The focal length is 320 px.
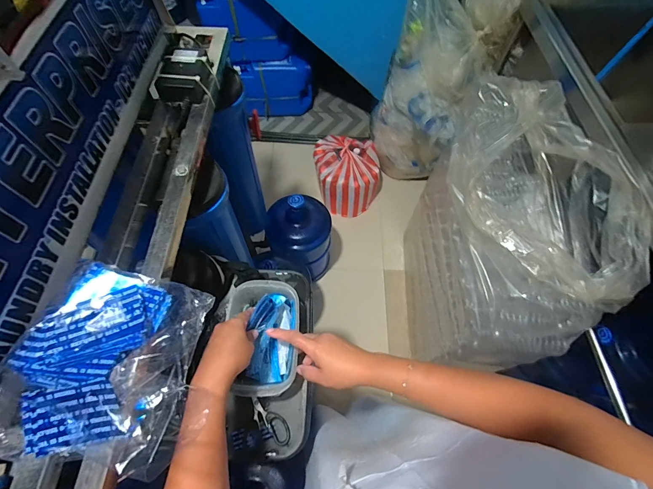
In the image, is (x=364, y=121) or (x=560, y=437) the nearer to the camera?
(x=560, y=437)

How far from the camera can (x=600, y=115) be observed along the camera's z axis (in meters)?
0.766

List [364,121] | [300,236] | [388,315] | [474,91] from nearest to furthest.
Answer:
[474,91] → [300,236] → [388,315] → [364,121]

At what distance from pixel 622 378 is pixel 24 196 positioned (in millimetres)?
1462

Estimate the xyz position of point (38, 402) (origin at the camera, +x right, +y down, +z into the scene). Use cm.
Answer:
(-26.1, 14.4, 28.8)

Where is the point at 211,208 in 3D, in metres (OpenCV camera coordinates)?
(-0.184, -0.058, 0.509)

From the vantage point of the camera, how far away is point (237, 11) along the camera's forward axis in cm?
148.3

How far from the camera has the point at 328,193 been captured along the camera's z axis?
1.521 m

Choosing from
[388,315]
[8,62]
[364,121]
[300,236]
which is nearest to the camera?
[8,62]

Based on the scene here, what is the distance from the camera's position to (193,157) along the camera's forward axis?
46.8 cm

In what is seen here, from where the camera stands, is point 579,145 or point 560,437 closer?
point 560,437

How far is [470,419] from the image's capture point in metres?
0.363

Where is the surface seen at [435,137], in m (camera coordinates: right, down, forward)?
(0.474, -0.465, 1.382)

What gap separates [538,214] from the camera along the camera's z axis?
36.65 inches

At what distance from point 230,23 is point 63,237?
1.542 meters

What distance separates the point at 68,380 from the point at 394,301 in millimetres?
1292

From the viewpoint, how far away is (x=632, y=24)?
39.22 inches

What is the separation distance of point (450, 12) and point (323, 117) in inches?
38.49

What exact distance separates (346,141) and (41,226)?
1.350 meters

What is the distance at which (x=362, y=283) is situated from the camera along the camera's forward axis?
1560mm

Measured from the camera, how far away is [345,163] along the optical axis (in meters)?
1.494

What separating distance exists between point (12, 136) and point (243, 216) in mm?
654

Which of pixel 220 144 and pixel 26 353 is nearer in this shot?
pixel 26 353
